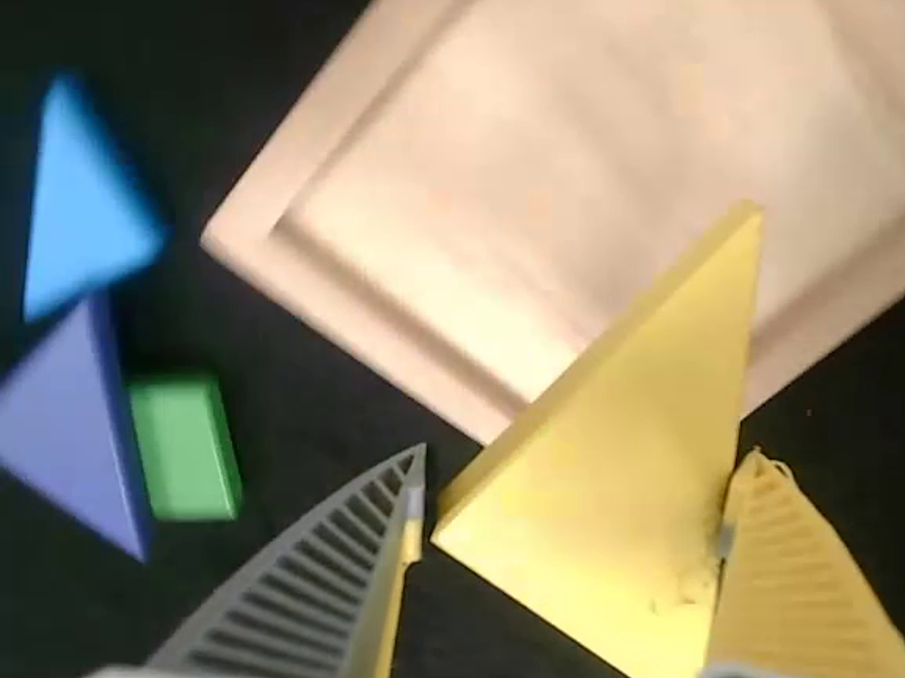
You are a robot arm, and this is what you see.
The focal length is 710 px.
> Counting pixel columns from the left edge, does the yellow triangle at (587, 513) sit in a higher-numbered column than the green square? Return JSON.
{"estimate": "yes"}
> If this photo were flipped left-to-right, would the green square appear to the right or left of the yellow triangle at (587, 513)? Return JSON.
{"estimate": "right"}
